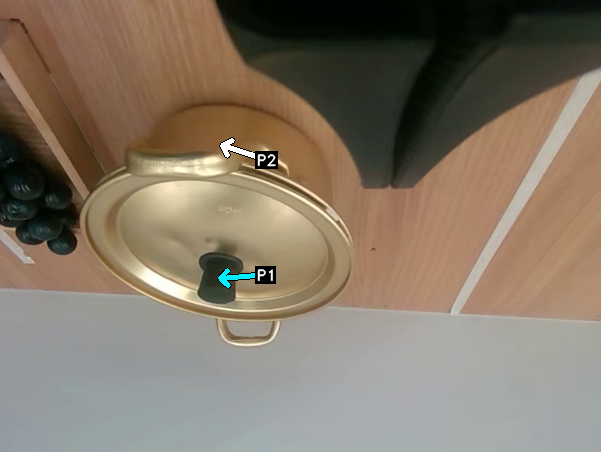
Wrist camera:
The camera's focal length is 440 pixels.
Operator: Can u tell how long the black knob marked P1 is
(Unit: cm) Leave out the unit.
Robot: 3.3
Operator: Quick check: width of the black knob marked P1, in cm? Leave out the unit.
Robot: 2.1
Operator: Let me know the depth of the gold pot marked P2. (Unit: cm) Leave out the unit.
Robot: 21.0
